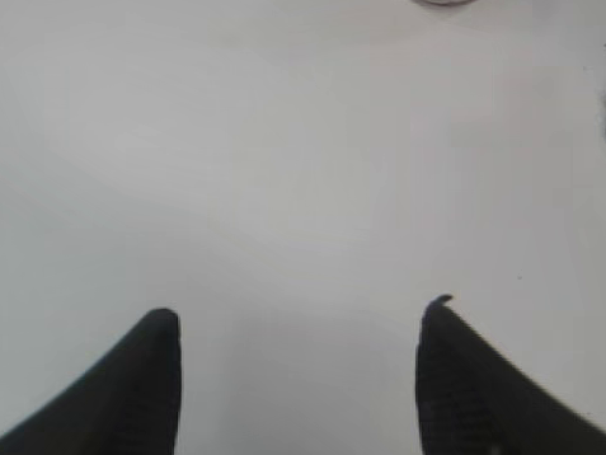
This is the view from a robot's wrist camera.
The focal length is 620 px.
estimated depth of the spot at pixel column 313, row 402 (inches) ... 12
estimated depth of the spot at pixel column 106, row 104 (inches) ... 11
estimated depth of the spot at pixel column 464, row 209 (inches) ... 13
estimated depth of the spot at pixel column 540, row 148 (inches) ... 13
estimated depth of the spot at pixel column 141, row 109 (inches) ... 12
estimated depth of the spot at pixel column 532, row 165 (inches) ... 13
